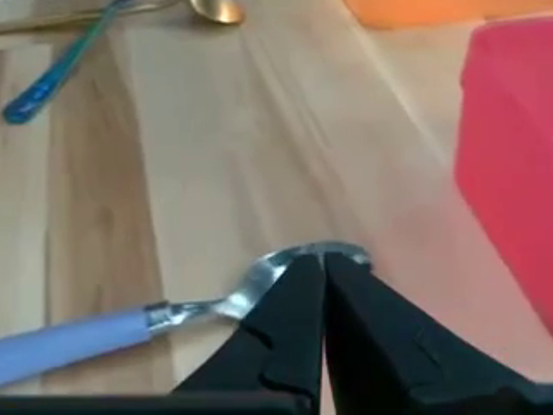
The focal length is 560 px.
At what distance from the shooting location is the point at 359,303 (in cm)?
8.1

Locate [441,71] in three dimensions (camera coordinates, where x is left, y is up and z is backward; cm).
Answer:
(-9.4, 7.7, -31.6)

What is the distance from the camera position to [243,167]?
261 millimetres

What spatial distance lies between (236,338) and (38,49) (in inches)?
11.99

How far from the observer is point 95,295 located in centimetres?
21.4

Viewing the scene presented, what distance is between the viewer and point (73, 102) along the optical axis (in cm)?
28.9

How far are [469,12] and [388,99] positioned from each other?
10.3 centimetres

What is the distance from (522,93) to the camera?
0.252 m

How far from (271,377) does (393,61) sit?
288 mm

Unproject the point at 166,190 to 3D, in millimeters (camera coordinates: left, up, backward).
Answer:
(49, 8, -250)

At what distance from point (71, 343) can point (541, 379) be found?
16.2cm

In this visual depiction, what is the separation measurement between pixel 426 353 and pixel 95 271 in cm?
17.8

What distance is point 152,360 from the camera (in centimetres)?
19.7

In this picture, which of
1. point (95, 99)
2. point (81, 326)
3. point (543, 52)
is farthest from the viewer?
point (95, 99)

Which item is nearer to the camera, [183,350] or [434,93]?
[183,350]

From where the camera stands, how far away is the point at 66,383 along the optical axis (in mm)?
191

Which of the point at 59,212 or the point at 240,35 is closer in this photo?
the point at 59,212

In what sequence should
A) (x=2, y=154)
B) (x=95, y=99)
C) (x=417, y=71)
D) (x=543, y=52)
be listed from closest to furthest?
(x=543, y=52) < (x=2, y=154) < (x=95, y=99) < (x=417, y=71)

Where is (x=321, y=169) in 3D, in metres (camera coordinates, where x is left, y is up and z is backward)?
(-0.021, 0.018, -0.262)

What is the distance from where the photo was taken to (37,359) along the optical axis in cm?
19.0

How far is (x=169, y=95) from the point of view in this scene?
0.970 ft

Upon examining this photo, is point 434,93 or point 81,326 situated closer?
point 81,326

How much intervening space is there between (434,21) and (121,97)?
0.199 meters
